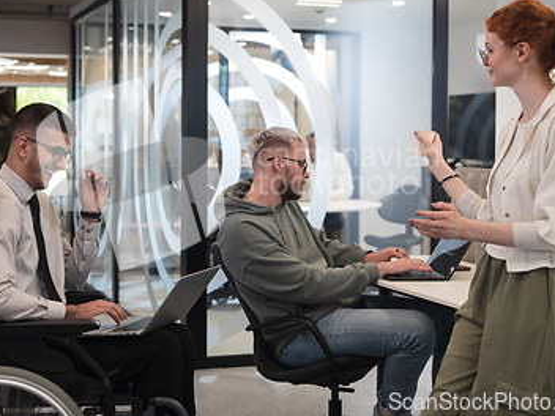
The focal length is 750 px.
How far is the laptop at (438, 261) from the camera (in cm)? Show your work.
Opposite edges: (384, 277), (471, 242)
True size: about 36.1 cm
Size in the image = sqrt((471 - 384)^2 + (277 - 242)^2) = 94 px
Depth = focal length * true size / size in the image = 750 * 36.1 / 94 = 288.0 cm
